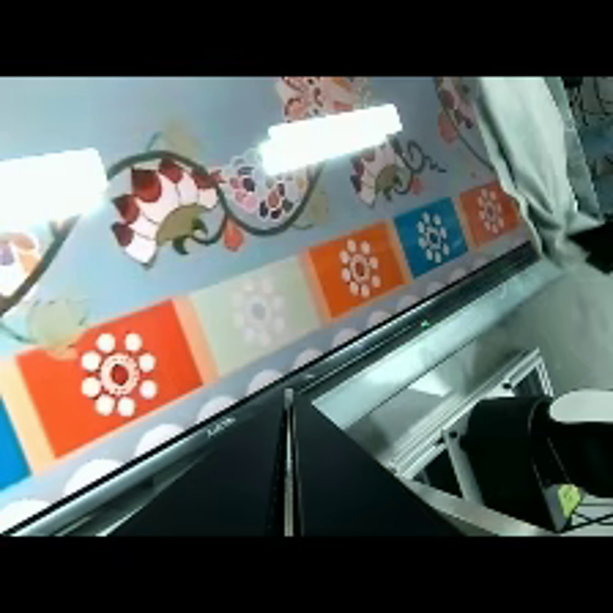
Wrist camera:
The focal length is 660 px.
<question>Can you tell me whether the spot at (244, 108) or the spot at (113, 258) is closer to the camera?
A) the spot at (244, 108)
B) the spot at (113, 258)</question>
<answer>B</answer>
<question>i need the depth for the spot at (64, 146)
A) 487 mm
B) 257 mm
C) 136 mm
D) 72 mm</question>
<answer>A</answer>
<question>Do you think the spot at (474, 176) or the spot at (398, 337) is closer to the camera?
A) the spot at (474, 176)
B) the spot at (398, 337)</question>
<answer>B</answer>
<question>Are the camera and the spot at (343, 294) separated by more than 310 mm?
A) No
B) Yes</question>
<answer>B</answer>
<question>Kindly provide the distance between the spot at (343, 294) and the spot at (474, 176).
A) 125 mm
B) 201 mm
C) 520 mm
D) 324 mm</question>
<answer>D</answer>
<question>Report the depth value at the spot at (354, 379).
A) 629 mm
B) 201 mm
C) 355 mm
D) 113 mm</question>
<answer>A</answer>
